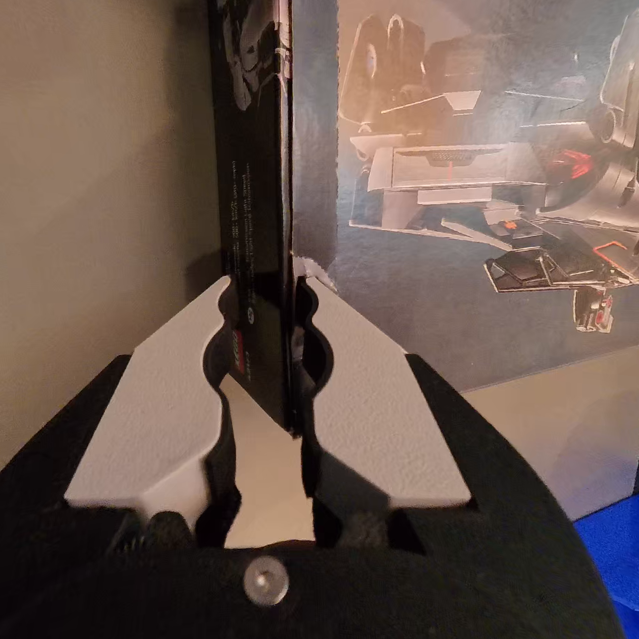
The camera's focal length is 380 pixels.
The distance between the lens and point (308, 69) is 115mm.
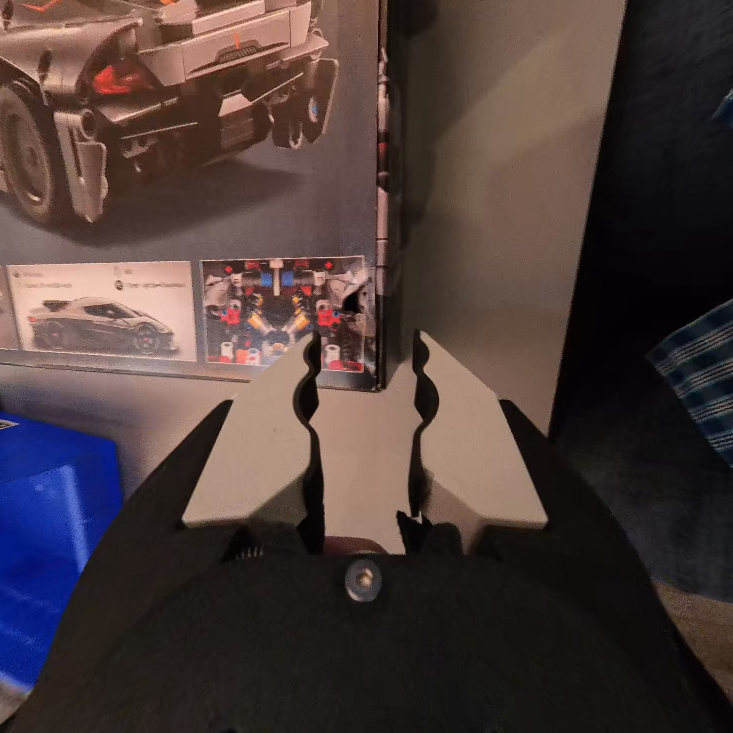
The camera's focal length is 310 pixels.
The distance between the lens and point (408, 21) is 172mm.
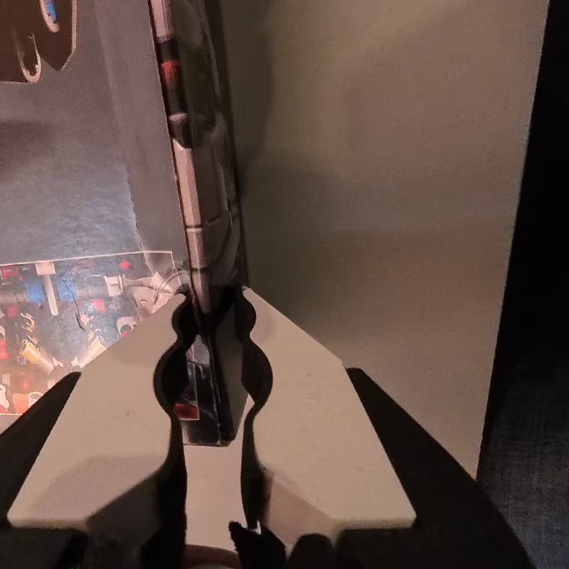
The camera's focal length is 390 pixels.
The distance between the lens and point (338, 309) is 189mm.
